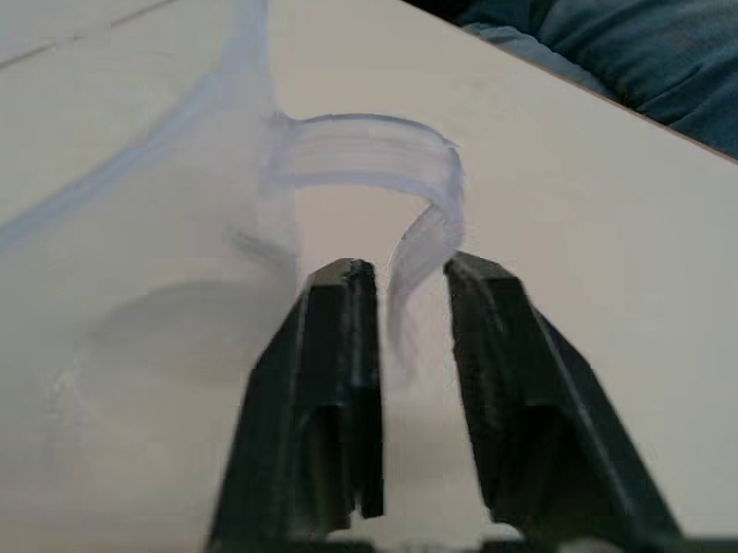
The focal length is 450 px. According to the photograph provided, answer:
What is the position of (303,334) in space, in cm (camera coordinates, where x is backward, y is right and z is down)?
(-6.5, -0.9, 0.9)

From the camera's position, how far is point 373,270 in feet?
0.281

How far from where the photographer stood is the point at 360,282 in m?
0.078

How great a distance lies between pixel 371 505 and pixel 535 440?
0.084ft

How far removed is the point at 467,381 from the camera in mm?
73

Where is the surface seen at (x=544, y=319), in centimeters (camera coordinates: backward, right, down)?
(-6.8, 2.6, 0.7)

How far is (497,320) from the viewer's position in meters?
0.067

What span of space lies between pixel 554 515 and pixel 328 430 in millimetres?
31

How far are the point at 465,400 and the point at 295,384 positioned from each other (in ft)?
0.098

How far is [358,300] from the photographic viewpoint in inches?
2.86

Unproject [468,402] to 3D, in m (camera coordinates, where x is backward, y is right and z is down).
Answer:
(-0.073, 0.016, 0.021)

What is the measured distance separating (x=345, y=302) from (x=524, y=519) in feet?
0.131

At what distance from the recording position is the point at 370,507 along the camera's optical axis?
0.217ft

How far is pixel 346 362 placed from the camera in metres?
0.062

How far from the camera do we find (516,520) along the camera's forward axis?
6.4 centimetres

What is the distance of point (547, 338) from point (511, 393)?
11 millimetres

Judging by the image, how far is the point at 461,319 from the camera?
0.078 meters
